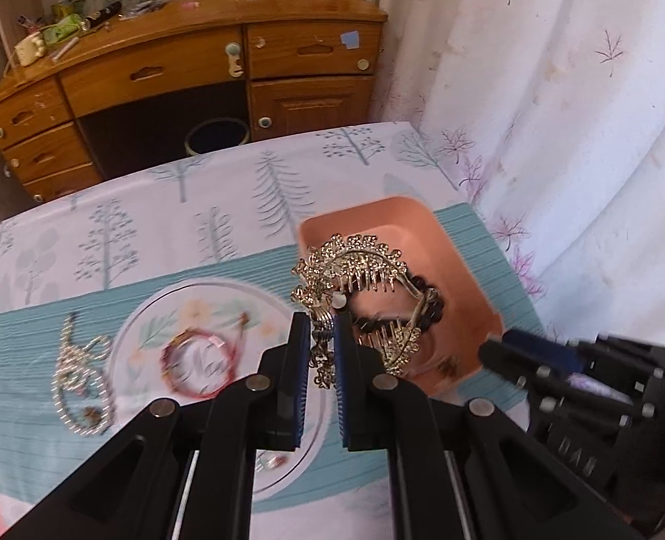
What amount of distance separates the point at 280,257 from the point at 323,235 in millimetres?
47

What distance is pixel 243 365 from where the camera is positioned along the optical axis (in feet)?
0.81

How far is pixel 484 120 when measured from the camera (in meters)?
0.50

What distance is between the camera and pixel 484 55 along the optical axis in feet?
1.29

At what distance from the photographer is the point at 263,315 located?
27.1cm

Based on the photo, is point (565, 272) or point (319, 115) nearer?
point (565, 272)

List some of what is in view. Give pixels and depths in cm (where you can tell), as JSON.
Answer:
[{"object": "wooden desk", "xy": [177, 67], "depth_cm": 55.7}, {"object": "red cord bracelet", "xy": [198, 364]}, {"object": "gold hair comb", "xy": [357, 272], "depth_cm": 13.8}, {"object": "white curtain", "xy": [587, 67]}, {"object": "pink tray", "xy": [464, 274], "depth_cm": 26.3}, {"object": "pearl necklace", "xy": [75, 374]}]

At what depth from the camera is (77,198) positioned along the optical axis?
0.31m

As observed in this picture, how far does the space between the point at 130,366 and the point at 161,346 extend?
3.8 centimetres

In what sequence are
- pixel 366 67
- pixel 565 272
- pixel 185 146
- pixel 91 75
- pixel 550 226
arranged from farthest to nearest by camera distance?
pixel 185 146 → pixel 366 67 → pixel 91 75 → pixel 550 226 → pixel 565 272

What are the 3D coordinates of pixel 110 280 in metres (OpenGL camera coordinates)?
(-0.228, -0.018, -0.266)

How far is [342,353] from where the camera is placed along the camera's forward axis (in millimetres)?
98

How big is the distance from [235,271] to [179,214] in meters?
0.10

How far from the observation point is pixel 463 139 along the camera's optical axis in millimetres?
582

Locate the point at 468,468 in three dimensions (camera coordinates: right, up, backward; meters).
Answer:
(0.031, -0.046, -0.056)

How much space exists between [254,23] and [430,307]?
0.68 meters

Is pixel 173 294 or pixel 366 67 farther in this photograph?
pixel 366 67

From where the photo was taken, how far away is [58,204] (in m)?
0.30
